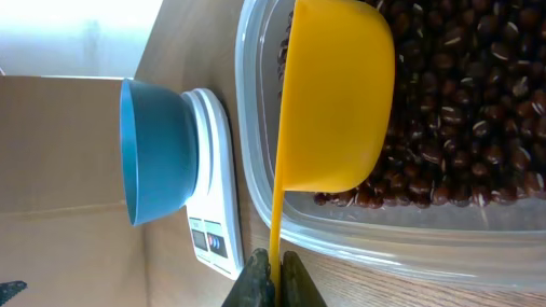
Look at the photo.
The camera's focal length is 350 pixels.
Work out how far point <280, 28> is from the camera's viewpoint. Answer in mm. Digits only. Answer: 165
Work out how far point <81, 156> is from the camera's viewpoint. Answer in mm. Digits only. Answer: 1093
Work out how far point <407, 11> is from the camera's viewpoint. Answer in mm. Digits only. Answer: 120
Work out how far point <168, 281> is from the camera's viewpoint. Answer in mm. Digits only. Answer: 774
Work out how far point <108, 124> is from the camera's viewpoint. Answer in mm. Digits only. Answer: 1137
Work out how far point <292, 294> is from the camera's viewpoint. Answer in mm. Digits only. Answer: 69
